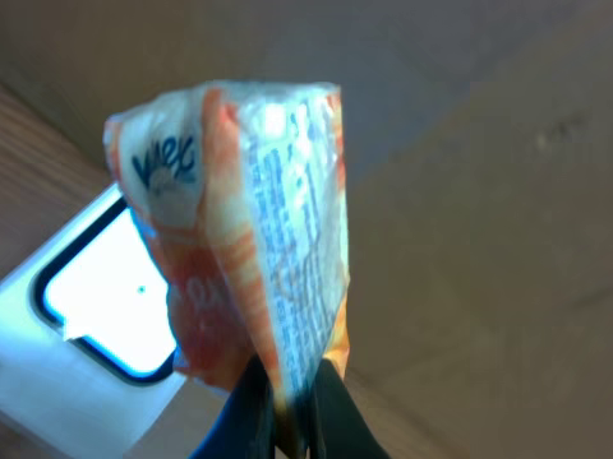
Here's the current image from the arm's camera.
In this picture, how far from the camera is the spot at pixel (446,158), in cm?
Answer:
Its depth is about 22.3cm.
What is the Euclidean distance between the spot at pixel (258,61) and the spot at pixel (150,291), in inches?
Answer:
Roughly 5.3in in a straight line.
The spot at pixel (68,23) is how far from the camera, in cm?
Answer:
About 25.7cm from the camera.
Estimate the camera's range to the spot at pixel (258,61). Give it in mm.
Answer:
Roughly 228mm from the viewpoint.
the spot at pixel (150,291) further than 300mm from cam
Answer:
No.
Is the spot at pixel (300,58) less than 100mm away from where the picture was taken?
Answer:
No.
